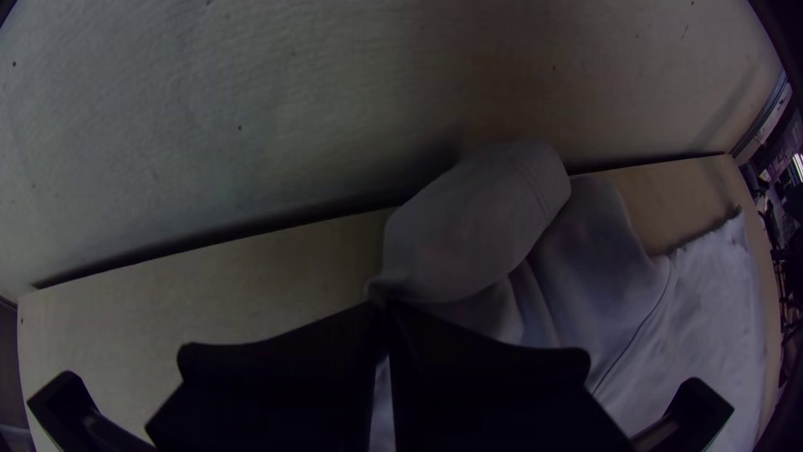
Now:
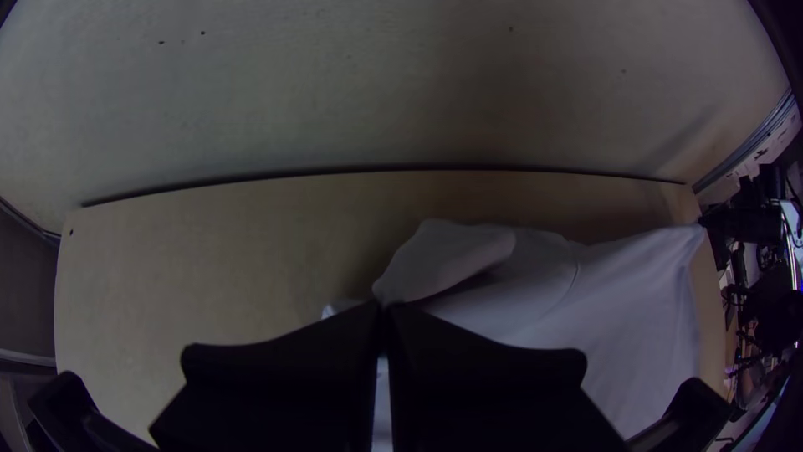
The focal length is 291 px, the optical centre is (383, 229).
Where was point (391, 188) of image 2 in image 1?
[364, 243]
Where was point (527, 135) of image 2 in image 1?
[583, 109]
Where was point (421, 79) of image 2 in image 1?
[372, 8]
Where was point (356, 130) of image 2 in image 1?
[279, 145]
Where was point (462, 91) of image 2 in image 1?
[469, 28]
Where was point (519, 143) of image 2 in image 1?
[573, 125]
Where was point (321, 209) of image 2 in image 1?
[244, 300]
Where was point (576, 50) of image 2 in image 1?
out of view
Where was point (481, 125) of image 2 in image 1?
[513, 99]
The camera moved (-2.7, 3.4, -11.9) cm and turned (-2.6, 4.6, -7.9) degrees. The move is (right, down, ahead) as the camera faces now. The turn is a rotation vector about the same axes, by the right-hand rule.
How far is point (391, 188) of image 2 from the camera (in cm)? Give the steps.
In image 1: (364, 243)
Lens distortion: small
With the camera's turn undone = (364, 243) rotated by (2.6, -4.6, 7.9) degrees = (340, 226)
Shift in x = 340 − 391 = -51 px
Pixels from centre = 340 − 383 = -43 px
Depth = (focal length × move right − pixels from centre × move ahead) ÷ shift = (291 × (-2.7) − (-43) × (-11.9)) ÷ (-51) = (-785.7 − 511.7) ÷ (-51) = -1297.4 ÷ (-51) = 25.4 cm
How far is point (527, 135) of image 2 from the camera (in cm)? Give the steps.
In image 1: (583, 109)
Lens distortion: too large to triangulate
Depth by eye ≈ 25.9 cm
